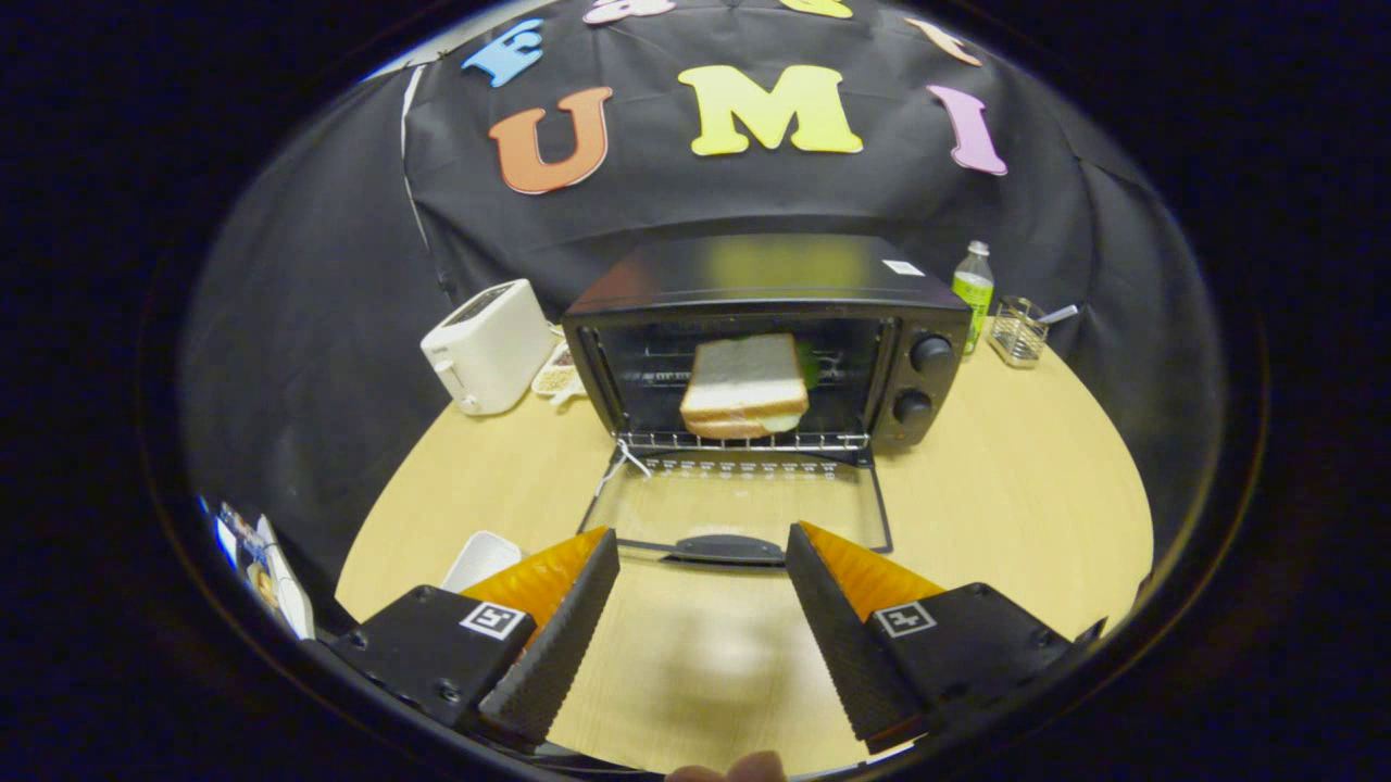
Measuring each object's horizontal distance from the right edge of the image, which is closer, the sandwich or the white toaster?
Answer:
The sandwich.
Suppose the sandwich got nudged directly toward the white toaster. Would it move to the left or right in the image?
Answer:
Left.
